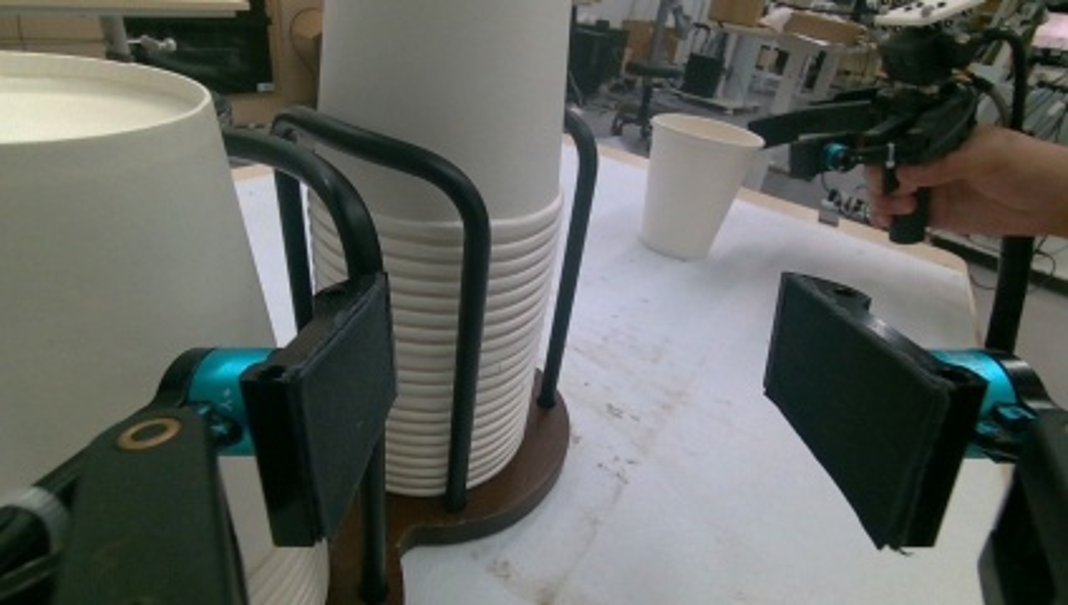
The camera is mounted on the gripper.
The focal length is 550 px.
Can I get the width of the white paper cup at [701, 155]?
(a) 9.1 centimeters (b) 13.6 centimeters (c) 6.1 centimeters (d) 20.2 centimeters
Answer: c
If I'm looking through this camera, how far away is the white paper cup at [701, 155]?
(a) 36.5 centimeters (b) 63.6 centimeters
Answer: a
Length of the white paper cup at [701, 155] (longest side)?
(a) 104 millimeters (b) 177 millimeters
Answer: a
